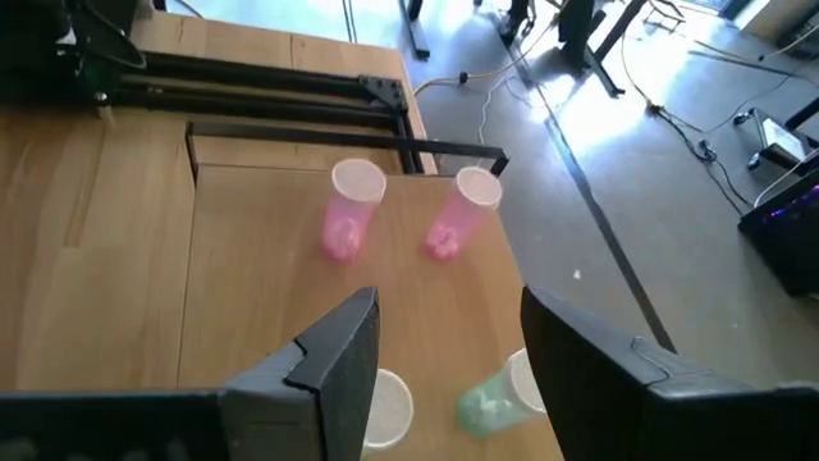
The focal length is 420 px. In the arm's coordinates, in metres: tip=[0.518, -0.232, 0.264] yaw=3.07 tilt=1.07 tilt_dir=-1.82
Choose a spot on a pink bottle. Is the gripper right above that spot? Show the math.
Pink bottle: pixel (476, 192)
Where the gripper would land: (399, 374)
Error right in the image ≈ 0.036 m
Error up in the image ≈ 0.097 m
Image right, in the arm's axes = (cos(yaw), sin(yaw)) = (cos(3.07), sin(3.07)) = (-0.997, 0.072)
Image up, in the arm's axes = (-sin(yaw), cos(yaw)) = (-0.072, -0.997)
Move = error right · image right + error up · image up = 0.036 · (-0.997, 0.072) + 0.097 · (-0.072, -0.997) = (-0.043, -0.094) m
Goal = tip + move = (0.518, -0.232) + (-0.043, -0.094) = (0.475, -0.326) m
Distance to move = √((-0.043)² + (-0.094)²) = 0.103 m
Lined up (within 0.02 m)? 0.103 ≥ 0.02, so no
